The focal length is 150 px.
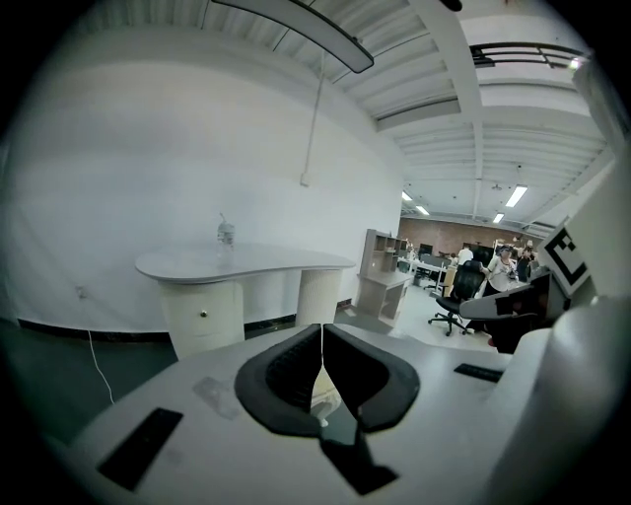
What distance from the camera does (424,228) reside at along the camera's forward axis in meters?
4.32

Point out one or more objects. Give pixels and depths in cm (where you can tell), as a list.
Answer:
- stool (322, 399)
- bottle (227, 232): 69.2 cm

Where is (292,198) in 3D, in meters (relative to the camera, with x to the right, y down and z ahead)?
(-0.198, -0.413, 1.106)

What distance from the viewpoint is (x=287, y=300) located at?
1.29 m

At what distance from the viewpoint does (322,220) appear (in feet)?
4.36

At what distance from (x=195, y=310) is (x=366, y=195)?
5.932 feet

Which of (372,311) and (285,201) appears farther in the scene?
(372,311)

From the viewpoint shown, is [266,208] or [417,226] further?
[417,226]

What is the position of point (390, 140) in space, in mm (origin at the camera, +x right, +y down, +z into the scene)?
(1096, -1681, 1801)

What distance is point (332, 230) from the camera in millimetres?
1427

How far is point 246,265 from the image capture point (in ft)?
1.80

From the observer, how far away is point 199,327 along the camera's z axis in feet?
1.41

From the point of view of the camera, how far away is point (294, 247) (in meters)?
1.21

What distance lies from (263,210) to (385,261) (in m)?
1.88

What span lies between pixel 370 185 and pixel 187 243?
6.084ft

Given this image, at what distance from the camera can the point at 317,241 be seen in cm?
134.1

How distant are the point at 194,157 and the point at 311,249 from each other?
1093 mm

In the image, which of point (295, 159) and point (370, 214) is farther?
point (370, 214)
